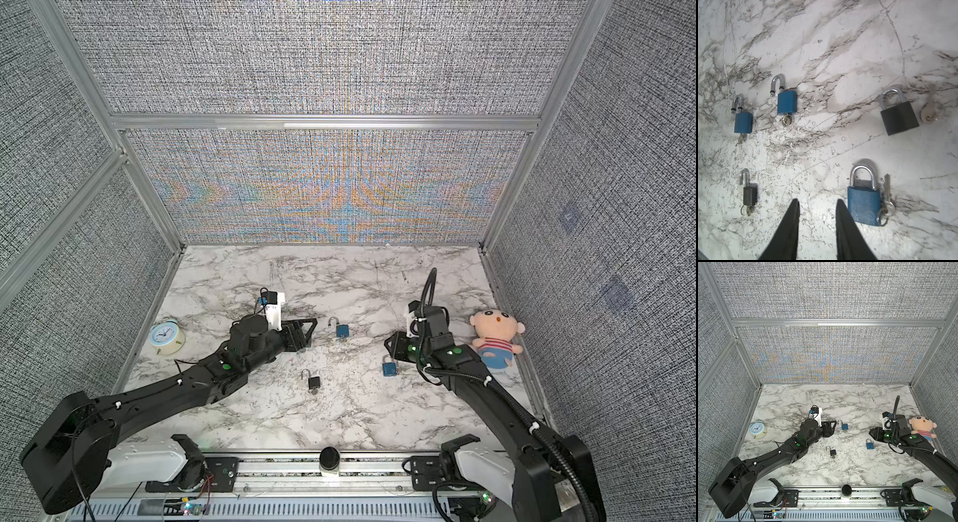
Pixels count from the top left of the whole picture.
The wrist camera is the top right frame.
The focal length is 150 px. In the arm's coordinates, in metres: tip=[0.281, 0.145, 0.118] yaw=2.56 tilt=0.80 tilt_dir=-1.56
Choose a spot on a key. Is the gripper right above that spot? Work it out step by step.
Key: pixel (748, 210)
Going straight down, the gripper lands at: (858, 179)
Error right in the picture ≈ -0.208 m
Error up in the picture ≈ -0.067 m
Picture right, in the arm's axes = (cos(yaw), sin(yaw)) = (cos(2.56), sin(2.56)) = (-0.836, 0.549)
Picture up, in the arm's axes = (-sin(yaw), cos(yaw)) = (-0.549, -0.836)
Move = error right * picture right + error up * picture up = -0.208 * (-0.836, 0.549) + (-0.067) * (-0.549, -0.836) = (0.211, -0.058) m
Target = tip + move = (0.281, 0.145) + (0.211, -0.058) = (0.492, 0.087) m
Distance to move = sqrt(0.211^2 + (-0.058)^2) = 0.219 m
Lined up (within 0.02 m)? 0.219 >= 0.02, so no
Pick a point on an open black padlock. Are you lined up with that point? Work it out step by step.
Open black padlock: pixel (750, 195)
Going straight down, the gripper lands at: (858, 179)
Error right in the picture ≈ -0.197 m
Error up in the picture ≈ -0.040 m
Picture right, in the arm's axes = (cos(yaw), sin(yaw)) = (cos(2.56), sin(2.56)) = (-0.836, 0.549)
Picture up, in the arm's axes = (-sin(yaw), cos(yaw)) = (-0.549, -0.836)
Move = error right * picture right + error up * picture up = -0.197 * (-0.836, 0.549) + (-0.040) * (-0.549, -0.836) = (0.187, -0.075) m
Target = tip + move = (0.281, 0.145) + (0.187, -0.075) = (0.468, 0.070) m
Distance to move = sqrt(0.187^2 + (-0.075)^2) = 0.201 m
Lined up (within 0.02 m)? 0.201 >= 0.02, so no
